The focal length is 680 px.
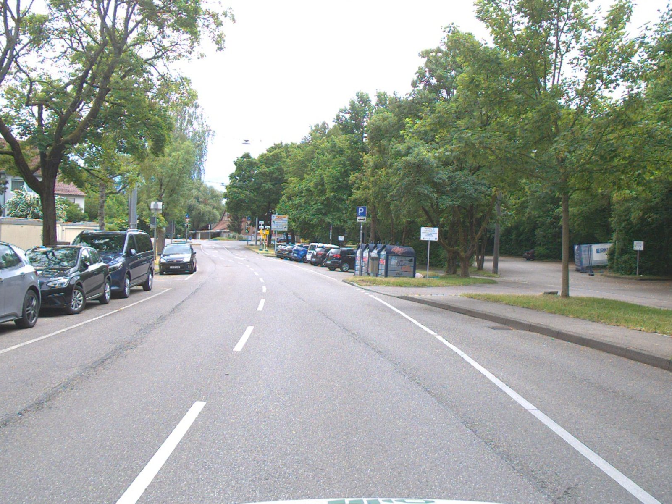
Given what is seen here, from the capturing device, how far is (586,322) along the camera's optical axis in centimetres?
1307

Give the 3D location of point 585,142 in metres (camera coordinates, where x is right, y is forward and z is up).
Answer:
(6.17, 16.66, 2.59)

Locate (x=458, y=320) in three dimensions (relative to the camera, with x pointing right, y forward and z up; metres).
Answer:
(2.62, 14.43, -1.40)

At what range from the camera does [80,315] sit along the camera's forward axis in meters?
14.9

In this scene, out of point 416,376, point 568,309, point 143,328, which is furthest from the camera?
point 568,309

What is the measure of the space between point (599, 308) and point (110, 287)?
12.1 metres

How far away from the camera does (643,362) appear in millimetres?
9415

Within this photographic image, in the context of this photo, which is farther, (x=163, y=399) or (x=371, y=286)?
(x=371, y=286)

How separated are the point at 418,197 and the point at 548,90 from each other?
10.3 m

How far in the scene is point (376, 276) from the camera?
27.8m

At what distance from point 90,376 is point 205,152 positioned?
2167 inches

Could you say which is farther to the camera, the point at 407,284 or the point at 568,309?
the point at 407,284

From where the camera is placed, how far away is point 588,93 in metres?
19.7

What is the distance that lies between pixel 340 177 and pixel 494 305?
122 feet

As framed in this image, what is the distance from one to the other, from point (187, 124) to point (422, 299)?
49.9 meters

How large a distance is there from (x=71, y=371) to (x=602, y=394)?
623 centimetres

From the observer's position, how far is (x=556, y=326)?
12.2 meters

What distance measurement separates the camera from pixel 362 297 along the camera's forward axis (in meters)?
20.2

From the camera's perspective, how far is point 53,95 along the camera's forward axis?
73.4 feet

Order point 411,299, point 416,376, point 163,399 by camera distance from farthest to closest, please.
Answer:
point 411,299
point 416,376
point 163,399

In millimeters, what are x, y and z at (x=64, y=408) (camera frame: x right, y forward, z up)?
(-2553, 6428, -1407)

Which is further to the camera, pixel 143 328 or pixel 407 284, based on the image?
pixel 407 284

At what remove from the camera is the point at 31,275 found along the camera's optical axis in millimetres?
12542
